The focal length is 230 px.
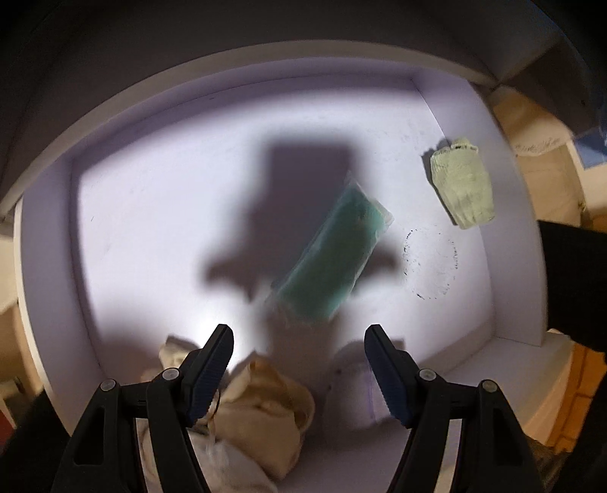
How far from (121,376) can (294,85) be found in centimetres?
33.4

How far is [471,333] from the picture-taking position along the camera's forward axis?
20.5 cm

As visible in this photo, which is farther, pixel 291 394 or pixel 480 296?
pixel 480 296

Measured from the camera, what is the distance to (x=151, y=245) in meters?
0.171

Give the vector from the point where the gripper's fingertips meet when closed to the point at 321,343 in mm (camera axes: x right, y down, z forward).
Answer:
(17, 29, 56)

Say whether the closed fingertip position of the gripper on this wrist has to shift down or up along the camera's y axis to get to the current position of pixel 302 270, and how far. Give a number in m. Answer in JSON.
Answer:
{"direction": "up", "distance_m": 0.031}

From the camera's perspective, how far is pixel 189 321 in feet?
0.573

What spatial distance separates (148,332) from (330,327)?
0.522 feet

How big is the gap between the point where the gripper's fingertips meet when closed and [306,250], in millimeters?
70

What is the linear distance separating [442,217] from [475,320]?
0.409ft

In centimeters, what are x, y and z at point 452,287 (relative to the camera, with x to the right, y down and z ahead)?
(15.5, 2.2, 20.4)

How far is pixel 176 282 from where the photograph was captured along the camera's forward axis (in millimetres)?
174

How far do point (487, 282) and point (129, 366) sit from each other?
15.38 inches

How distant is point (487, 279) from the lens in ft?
0.691

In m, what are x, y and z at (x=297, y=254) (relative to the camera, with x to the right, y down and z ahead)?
(-0.002, -0.009, 0.186)

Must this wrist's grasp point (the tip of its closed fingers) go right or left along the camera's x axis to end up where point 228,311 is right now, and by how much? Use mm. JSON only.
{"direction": "left", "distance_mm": 58}

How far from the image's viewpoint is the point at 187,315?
0.175 m

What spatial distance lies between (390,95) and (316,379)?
30.1 centimetres

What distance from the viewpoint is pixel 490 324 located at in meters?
0.210

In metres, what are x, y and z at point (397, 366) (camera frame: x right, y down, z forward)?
(0.037, 0.038, 0.077)

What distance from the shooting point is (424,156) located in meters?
0.202

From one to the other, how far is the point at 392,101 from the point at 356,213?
154 millimetres

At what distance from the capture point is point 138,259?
0.554 feet
